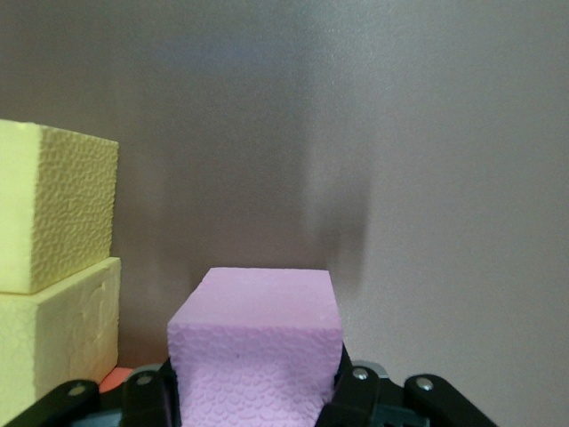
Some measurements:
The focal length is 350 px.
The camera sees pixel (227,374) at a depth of 11.6 centimeters.
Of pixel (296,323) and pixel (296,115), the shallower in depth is pixel (296,323).
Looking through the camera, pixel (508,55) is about 17.4 centimeters away.
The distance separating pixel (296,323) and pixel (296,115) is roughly 10.6 centimeters.
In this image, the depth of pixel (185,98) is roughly 17.3 centimeters.
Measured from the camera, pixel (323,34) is 17.1 centimeters away.
